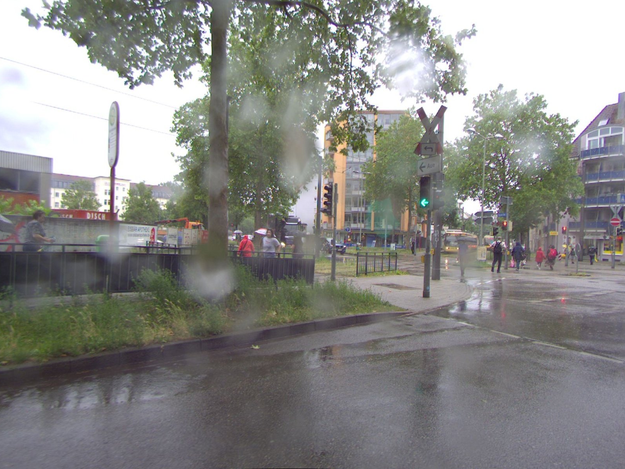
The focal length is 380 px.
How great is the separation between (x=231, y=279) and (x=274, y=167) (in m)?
23.4

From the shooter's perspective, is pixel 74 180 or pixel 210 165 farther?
pixel 74 180

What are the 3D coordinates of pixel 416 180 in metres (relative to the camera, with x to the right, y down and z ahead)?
(2.82, -1.41, 10.69)

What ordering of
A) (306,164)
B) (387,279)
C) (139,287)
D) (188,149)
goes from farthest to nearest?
1. (306,164)
2. (188,149)
3. (387,279)
4. (139,287)

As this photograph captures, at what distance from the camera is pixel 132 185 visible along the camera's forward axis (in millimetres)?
59721

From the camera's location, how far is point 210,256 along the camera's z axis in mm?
6644

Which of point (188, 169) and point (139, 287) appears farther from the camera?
point (188, 169)

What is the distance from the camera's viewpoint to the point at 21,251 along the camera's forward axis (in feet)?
19.4

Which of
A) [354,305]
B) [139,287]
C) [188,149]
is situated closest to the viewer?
[139,287]

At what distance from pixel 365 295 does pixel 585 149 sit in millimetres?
51195

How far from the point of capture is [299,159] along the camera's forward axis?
32.3 metres

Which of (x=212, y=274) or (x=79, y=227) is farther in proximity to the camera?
(x=79, y=227)

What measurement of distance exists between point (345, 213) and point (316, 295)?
5945 centimetres

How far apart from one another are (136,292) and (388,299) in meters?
5.86

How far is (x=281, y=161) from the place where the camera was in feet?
87.3

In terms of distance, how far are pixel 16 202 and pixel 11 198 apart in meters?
4.49

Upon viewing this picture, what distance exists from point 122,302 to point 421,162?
8.08 meters

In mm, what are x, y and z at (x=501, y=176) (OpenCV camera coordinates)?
(18996, -5593, 39869)

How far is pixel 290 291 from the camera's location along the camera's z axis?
312 inches

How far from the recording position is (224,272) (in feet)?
22.4

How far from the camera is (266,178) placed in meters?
34.2

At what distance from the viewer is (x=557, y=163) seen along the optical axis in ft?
115

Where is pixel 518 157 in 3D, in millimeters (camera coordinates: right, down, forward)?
(18424, -6615, 35585)
